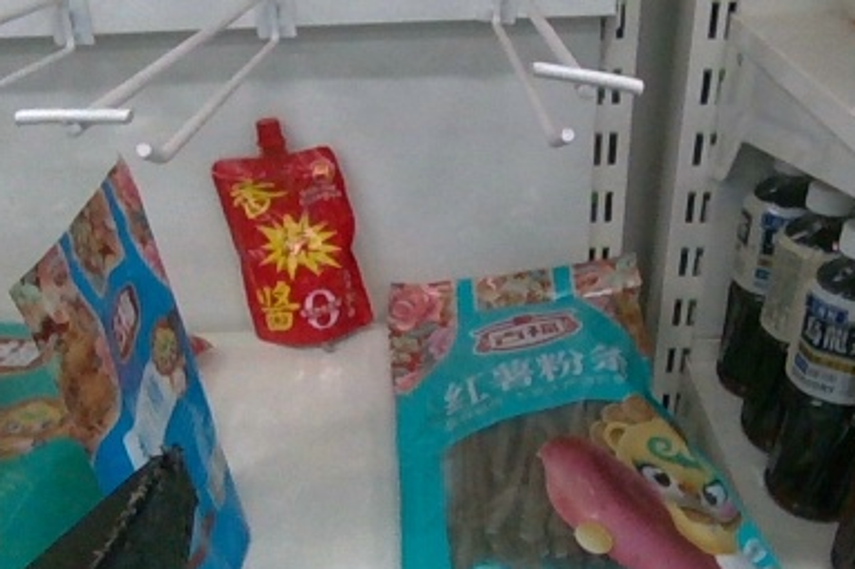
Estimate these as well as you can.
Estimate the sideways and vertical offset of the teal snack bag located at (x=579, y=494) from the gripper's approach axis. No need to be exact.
5 cm right; 28 cm down
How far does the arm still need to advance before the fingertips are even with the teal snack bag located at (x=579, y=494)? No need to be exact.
Approximately 29 cm
